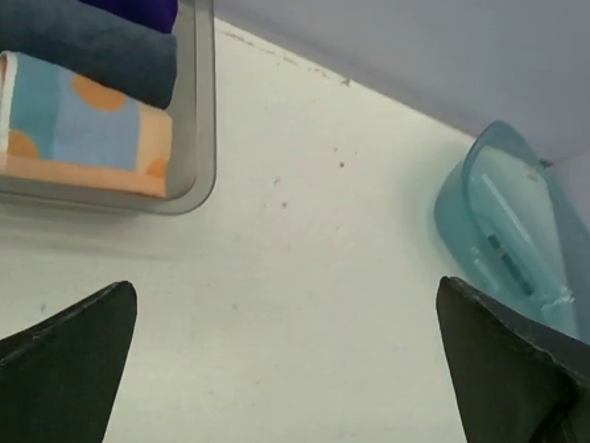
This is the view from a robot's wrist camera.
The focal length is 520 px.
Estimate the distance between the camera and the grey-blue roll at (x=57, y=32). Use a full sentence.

The depth at the grey-blue roll at (x=57, y=32) is 38.4 centimeters.

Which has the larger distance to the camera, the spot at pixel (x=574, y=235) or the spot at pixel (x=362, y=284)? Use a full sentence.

Given the spot at pixel (x=574, y=235) and the spot at pixel (x=362, y=284), the farther one from the lens is the spot at pixel (x=574, y=235).

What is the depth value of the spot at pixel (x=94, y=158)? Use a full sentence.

The range from the camera to the spot at pixel (x=94, y=158) is 36.8 centimeters.

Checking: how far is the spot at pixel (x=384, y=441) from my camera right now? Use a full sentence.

From where the picture was taken, the spot at pixel (x=384, y=441) is about 51.5 centimeters away.

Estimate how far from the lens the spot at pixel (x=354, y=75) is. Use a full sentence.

The spot at pixel (x=354, y=75) is at a depth of 67.6 centimeters.

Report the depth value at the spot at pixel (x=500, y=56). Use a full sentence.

The camera sees the spot at pixel (x=500, y=56) at a depth of 65.0 centimeters.

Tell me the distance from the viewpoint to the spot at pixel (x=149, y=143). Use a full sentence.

From where the picture was taken, the spot at pixel (x=149, y=143) is about 39.7 centimeters away.

